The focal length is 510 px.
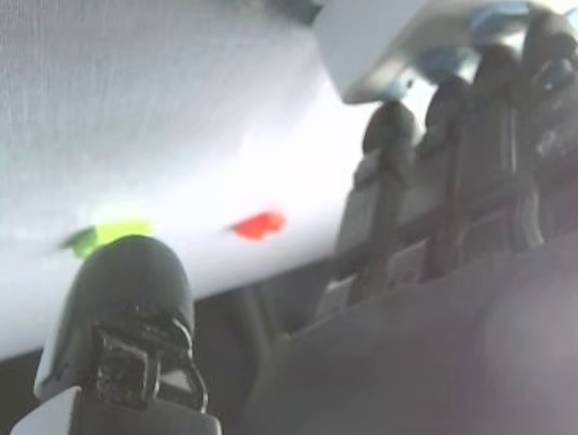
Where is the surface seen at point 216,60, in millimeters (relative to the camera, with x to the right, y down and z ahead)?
(-23, -51, 169)

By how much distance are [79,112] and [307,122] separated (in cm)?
10.4

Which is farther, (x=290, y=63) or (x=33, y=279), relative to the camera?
(x=33, y=279)

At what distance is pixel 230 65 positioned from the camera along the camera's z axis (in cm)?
17.4

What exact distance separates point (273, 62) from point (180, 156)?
0.075 meters

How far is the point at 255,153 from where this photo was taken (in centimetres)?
26.2

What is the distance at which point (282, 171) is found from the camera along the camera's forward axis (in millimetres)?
306

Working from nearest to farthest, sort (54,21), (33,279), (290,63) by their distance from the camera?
(54,21), (290,63), (33,279)

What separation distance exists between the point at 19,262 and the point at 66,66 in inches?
7.21

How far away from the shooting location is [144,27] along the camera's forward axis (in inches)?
5.63

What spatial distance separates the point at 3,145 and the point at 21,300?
0.766 feet

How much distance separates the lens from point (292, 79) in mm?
197

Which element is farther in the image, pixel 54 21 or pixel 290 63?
pixel 290 63

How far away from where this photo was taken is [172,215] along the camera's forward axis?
0.314m

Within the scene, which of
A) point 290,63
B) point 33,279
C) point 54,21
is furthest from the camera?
point 33,279

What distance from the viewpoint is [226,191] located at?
306 mm

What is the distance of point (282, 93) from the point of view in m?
0.205

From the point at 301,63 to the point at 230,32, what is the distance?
0.125 feet

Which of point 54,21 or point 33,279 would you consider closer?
point 54,21

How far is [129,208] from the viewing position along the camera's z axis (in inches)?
10.92

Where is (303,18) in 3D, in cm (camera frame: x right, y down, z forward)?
(0.4, -6.3, 16.0)

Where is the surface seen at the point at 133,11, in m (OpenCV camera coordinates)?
(-0.040, -0.053, 0.136)

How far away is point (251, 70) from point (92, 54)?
0.052 meters
